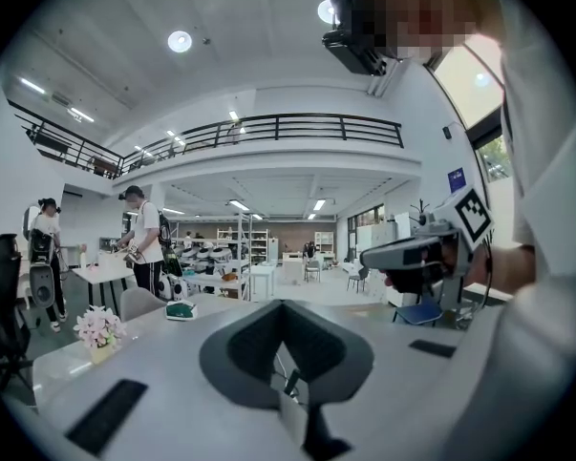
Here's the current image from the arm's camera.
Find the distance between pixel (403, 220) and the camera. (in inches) around 92.4 inches
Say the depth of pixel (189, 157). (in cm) around 224.5 centimetres
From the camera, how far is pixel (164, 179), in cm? around 236.1 centimetres
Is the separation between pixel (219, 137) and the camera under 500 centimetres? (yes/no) yes
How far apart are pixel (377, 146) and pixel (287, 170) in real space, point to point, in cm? around 167.5 centimetres
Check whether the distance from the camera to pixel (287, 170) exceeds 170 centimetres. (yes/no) yes
